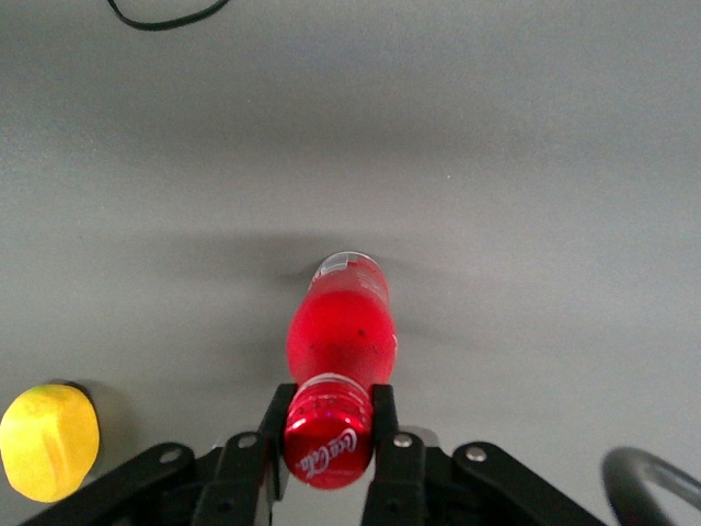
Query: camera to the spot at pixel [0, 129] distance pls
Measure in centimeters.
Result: About 28.0 centimetres.
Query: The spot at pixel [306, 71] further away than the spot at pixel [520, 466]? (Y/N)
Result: Y.
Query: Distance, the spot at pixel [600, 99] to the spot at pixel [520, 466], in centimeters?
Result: About 26.5 centimetres.
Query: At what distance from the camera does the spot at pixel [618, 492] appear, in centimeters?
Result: About 32.4 centimetres.
